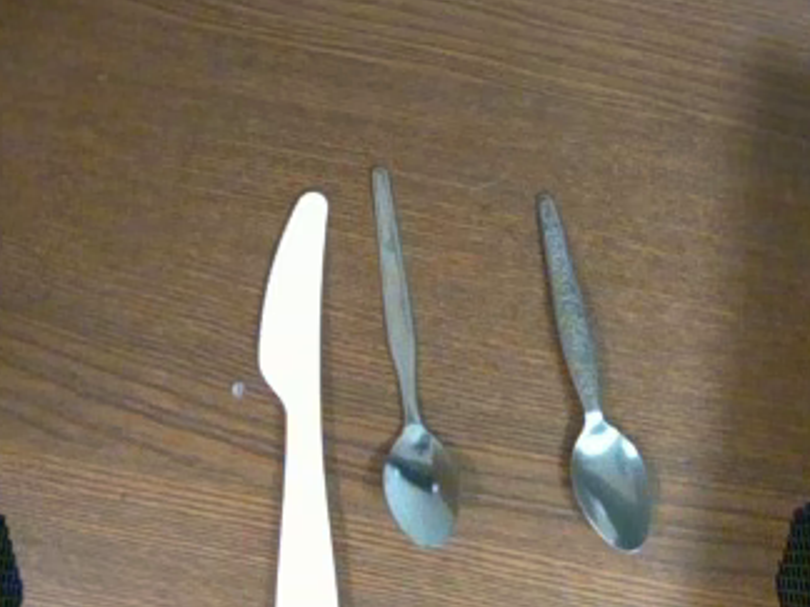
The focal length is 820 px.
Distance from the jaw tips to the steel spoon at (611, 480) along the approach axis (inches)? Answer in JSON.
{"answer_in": 6.4}
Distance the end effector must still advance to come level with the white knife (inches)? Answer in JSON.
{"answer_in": 7.5}
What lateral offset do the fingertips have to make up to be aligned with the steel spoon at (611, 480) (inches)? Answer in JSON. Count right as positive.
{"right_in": 3.0}
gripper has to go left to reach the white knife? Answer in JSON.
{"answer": true}
